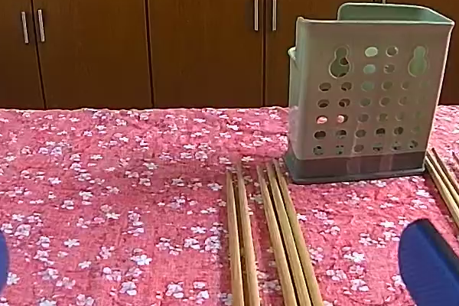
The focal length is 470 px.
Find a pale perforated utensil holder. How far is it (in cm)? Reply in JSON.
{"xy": [367, 69], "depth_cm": 36.5}
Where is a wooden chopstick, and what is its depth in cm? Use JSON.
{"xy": [299, 241], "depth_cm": 32.0}
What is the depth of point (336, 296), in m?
0.27
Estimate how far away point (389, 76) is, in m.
0.37
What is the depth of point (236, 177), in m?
0.42
